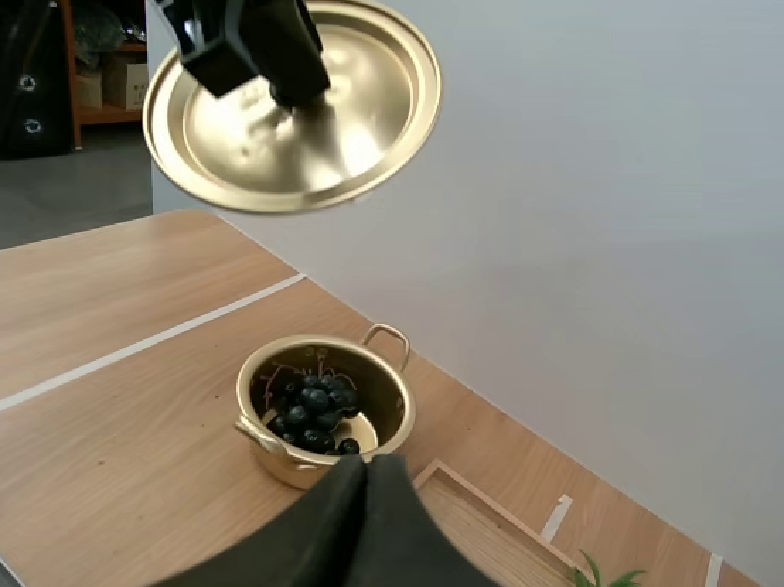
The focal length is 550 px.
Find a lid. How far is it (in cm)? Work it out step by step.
Position in the image: (239, 152)
Endpoints: (160, 167), (433, 53)
Size in pixels = √((433 - 160)² + (167 - 53)²) = 296 px
Real size ≈ 17.1 cm
Depth = focal length · real size / size in pixels = 550 · 17.1 / 296 = 31.8 cm
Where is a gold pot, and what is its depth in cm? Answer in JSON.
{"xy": [384, 422], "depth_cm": 56.6}
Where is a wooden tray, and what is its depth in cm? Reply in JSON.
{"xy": [491, 538], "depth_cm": 51.2}
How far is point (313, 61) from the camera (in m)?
0.287
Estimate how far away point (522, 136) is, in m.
0.533
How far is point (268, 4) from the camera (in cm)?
23.6
